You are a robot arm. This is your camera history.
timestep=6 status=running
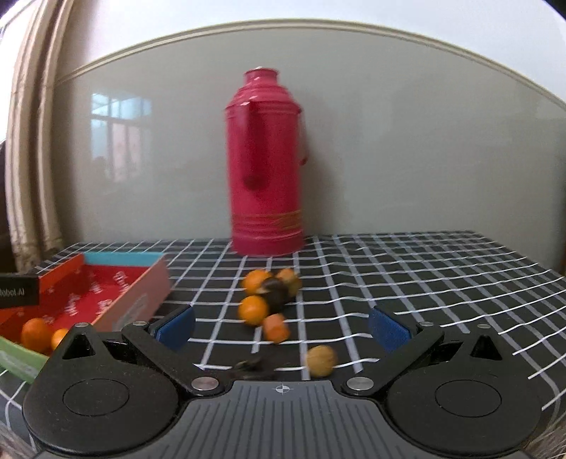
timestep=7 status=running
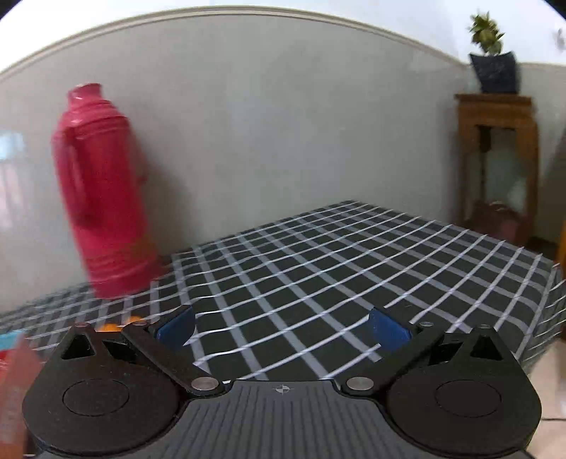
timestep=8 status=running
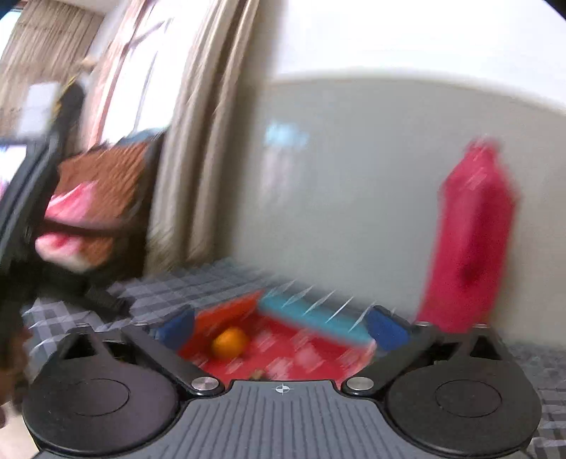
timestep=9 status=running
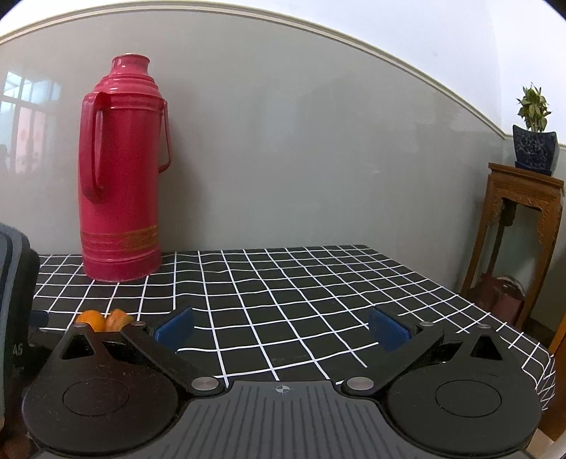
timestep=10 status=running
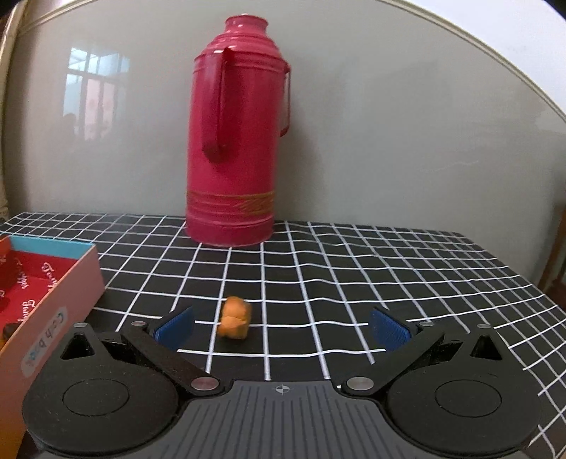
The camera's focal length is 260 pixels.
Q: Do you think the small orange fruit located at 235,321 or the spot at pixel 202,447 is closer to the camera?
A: spot at pixel 202,447
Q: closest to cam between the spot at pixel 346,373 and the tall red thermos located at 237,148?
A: spot at pixel 346,373
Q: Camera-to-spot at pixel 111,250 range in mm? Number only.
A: 330
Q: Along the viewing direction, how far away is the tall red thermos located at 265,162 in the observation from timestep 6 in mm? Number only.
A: 434
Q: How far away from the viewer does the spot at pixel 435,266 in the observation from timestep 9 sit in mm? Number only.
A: 864
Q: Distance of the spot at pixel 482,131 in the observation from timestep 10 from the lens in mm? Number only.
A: 489
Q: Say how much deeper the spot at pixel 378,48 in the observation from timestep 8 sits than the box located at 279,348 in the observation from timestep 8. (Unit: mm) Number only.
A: 207
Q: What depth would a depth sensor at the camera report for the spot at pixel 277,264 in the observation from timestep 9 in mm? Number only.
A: 493
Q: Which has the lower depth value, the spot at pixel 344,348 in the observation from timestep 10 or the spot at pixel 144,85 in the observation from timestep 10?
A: spot at pixel 344,348 in the observation from timestep 10
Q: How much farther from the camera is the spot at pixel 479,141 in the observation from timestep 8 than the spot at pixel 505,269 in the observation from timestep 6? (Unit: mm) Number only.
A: 64
